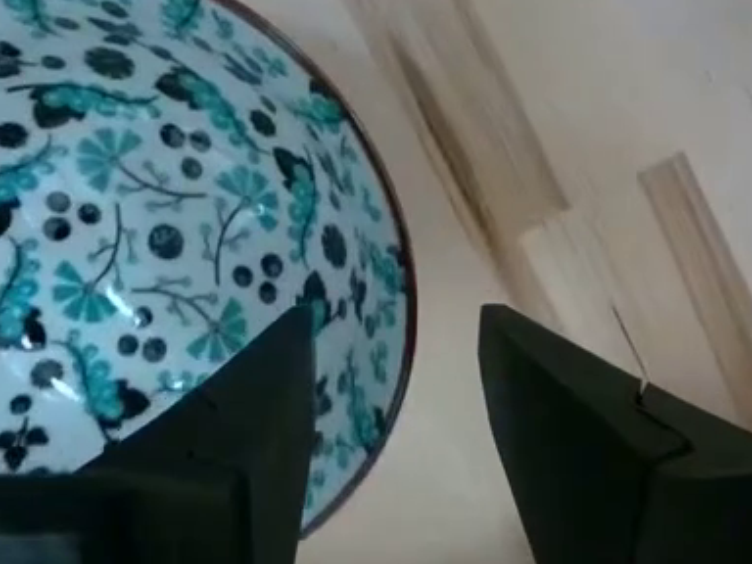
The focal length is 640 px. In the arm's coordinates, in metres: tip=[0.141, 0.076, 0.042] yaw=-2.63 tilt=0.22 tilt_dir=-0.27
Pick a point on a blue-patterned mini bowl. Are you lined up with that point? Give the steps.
Blue-patterned mini bowl: pixel (83, 179)
Going straight down, the gripper lands at: (428, 260)
Offset right in the image ~ -0.087 m
Offset up in the image ~ 0.020 m
Image right, in the arm's axes = (cos(yaw), sin(yaw)) = (cos(-2.63), sin(-2.63)) = (-0.872, -0.490)
Image up, in the arm's axes = (-sin(yaw), cos(yaw)) = (0.490, -0.872)
Move = offset right * image right + offset up * image up = -0.087 * (-0.872, -0.490) + 0.020 * (0.490, -0.872) = (0.086, 0.025) m
Target = tip + move = (0.141, 0.076) + (0.086, 0.025) = (0.227, 0.101) m
Distance to move = sqrt(0.086**2 + 0.025**2) = 0.090 m
Lined up (within 0.02 m)? 0.090 >= 0.02, so no
